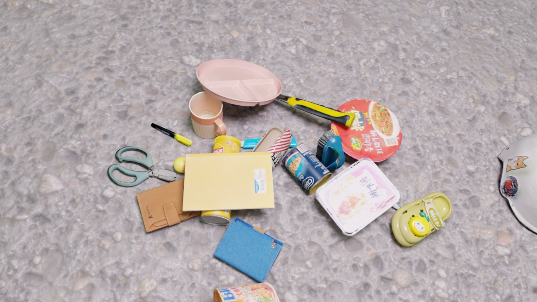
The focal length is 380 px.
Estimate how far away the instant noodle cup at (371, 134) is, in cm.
104.2
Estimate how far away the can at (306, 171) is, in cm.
97.4
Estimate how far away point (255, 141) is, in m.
1.02
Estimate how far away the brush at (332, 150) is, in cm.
95.9
